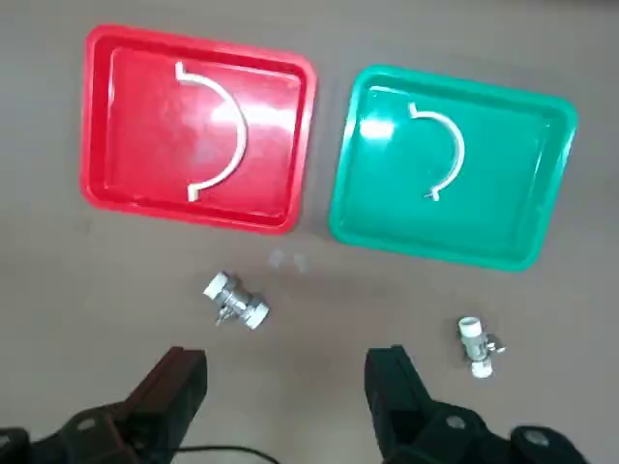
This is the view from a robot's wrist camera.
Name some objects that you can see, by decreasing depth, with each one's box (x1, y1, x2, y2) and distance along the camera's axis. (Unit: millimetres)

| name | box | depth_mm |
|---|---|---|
| metal valve fitting | [458, 316, 506, 379] | 608 |
| green plastic tray | [330, 66, 577, 271] | 577 |
| metal valve fitting | [204, 272, 270, 330] | 574 |
| white curved handle | [409, 102, 465, 201] | 573 |
| red plastic tray | [80, 25, 317, 234] | 572 |

